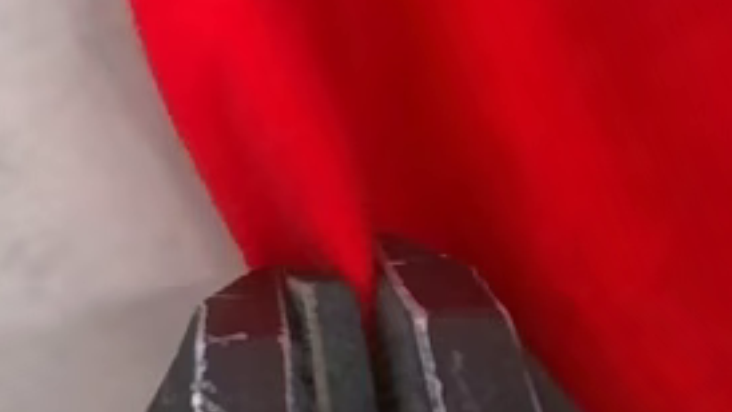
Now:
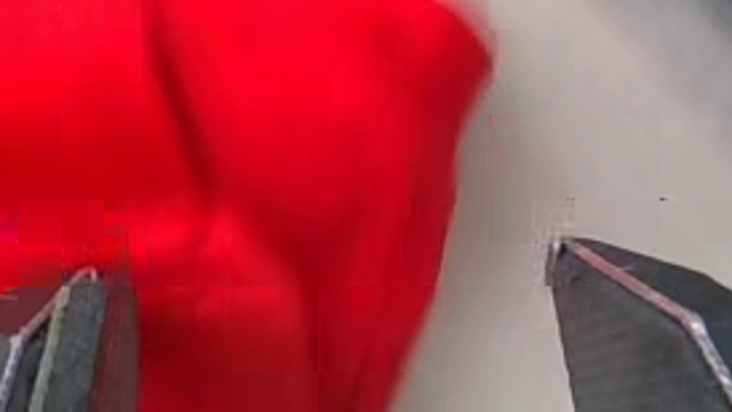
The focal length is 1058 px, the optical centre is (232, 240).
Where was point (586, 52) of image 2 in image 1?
out of view
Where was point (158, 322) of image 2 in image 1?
moved
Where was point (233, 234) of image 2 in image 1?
moved
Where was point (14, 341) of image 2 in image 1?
on the gripper
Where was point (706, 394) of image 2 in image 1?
on the gripper
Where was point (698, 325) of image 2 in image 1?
on the gripper
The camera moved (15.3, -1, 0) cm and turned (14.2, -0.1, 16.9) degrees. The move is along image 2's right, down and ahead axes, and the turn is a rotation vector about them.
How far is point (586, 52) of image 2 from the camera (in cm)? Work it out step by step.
Same point in image 1: out of view, so can't triangulate
Depth by eye ≈ 15.0 cm
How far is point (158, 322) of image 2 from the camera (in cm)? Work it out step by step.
Same point in image 1: it moved, so can't triangulate
Depth by eye ≈ 10.7 cm
